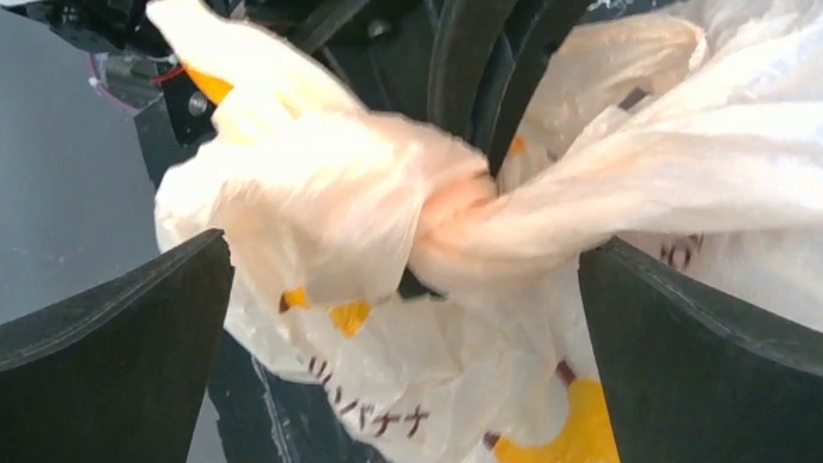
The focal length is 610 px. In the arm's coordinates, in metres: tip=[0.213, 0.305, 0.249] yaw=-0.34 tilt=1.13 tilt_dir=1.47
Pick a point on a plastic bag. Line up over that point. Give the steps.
Plastic bag: at (764, 130)
Going straight down, the gripper lands at: (581, 263)
Error right in the image ≈ 0.081 m
Error up in the image ≈ 0.022 m
Image right, in the arm's axes = (cos(yaw), sin(yaw)) = (cos(-0.34), sin(-0.34)) = (0.943, -0.333)
Image up, in the arm's axes = (-sin(yaw), cos(yaw)) = (0.333, 0.943)
Move = error right × image right + error up × image up = 0.081 × (0.943, -0.333) + 0.022 × (0.333, 0.943) = (0.084, -0.006) m
Goal = tip + move = (0.213, 0.305) + (0.084, -0.006) = (0.297, 0.299) m
Distance to move = √(0.084² + (-0.006)²) = 0.084 m
Lined up already (within 0.02 m)? 0.084 ≥ 0.02, so no
